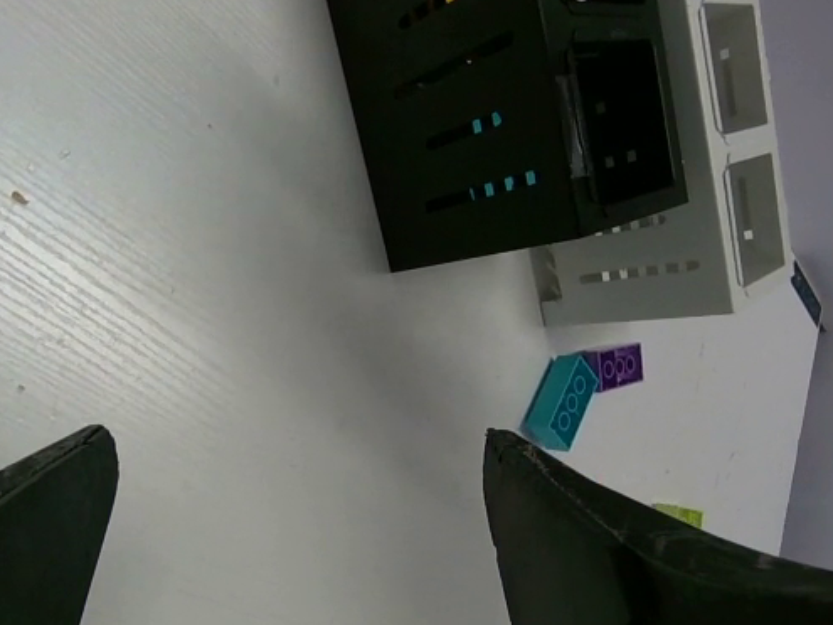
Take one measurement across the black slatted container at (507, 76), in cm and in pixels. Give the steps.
Physical size ≈ 16.4 cm
Edge pixels: (356, 115), (666, 58)
Size in the image = √((666 - 356)² + (115 - 58)²) = 315 px
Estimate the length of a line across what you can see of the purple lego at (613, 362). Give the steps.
Physical size ≈ 3.2 cm
Edge pixels: (611, 347), (617, 387)
Size in the image = √((617 - 611)² + (387 - 347)²) = 40 px
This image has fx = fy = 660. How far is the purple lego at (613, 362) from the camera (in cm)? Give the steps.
Depth = focal length × physical size / size in the image = 660 × 3.2 / 40 = 52.8 cm
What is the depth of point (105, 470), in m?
0.144
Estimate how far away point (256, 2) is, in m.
0.347
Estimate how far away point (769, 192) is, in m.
0.432
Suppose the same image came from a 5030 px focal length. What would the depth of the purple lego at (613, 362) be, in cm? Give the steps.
Depth = focal length × physical size / size in the image = 5030 × 3.2 / 40 = 402.4 cm
